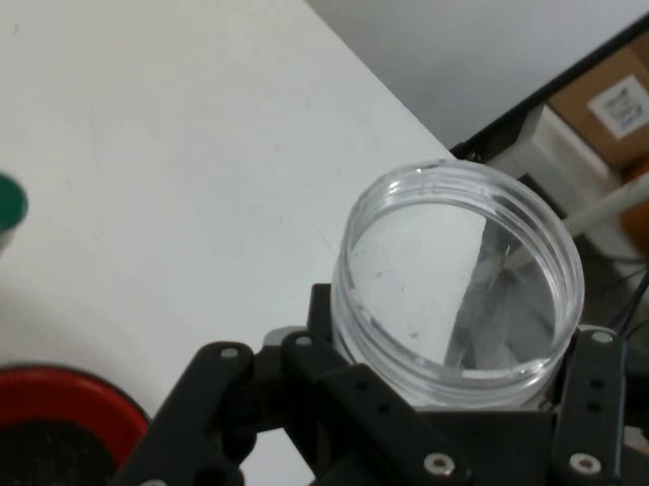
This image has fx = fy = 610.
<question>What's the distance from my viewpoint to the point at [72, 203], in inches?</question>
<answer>18.1</answer>
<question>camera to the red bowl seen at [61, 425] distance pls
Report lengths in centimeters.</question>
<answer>37.0</answer>
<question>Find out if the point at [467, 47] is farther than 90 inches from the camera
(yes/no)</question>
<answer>no</answer>
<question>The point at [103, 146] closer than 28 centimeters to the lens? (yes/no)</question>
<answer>no</answer>
